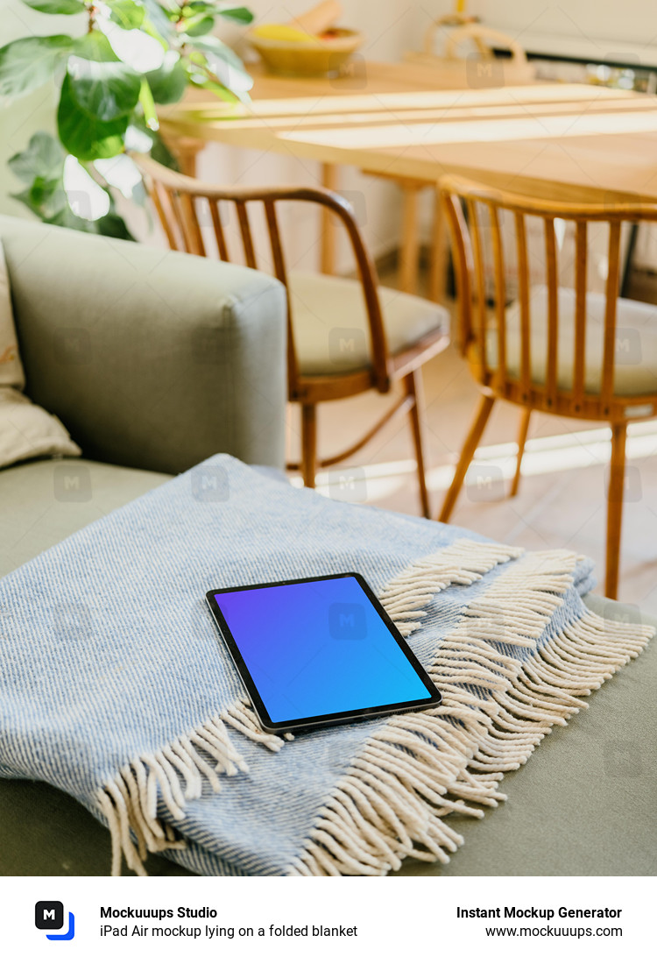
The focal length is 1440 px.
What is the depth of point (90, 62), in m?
2.365
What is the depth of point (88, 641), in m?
1.751
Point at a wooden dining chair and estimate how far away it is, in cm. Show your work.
Location: (317, 307)
Edges: (141, 156), (430, 514)
Span in the image = √((430 − 141)² + (514 − 156)²) = 460 px
Physical span ≈ 85.3 cm
Depth = focal length × physical span ÷ span in the image = 1440 × 85.3 ÷ 460 = 267.0 cm
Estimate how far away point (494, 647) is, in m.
1.764
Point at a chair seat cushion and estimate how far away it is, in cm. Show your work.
Location: (349, 322)
Edges: (293, 322), (447, 320)
Span in the image = √((447 − 293)² + (322 − 320)²) = 154 px
Physical span ≈ 29.7 cm
Depth = focal length × physical span ÷ span in the image = 1440 × 29.7 ÷ 154 = 277.7 cm
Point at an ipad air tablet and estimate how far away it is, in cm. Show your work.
Location: (319, 652)
Edges: (211, 611), (441, 698)
Span in the image = √((441 − 211)² + (698 − 611)²) = 246 px
Physical span ≈ 29.7 cm
Depth = focal length × physical span ÷ span in the image = 1440 × 29.7 ÷ 246 = 173.9 cm
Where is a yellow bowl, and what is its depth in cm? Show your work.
Location: (307, 53)
Edges: (260, 55), (360, 46)
Span in the image = √((360 − 260)² + (55 − 46)²) = 100 px
Physical span ≈ 22.8 cm
Depth = focal length × physical span ÷ span in the image = 1440 × 22.8 ÷ 100 = 328.3 cm
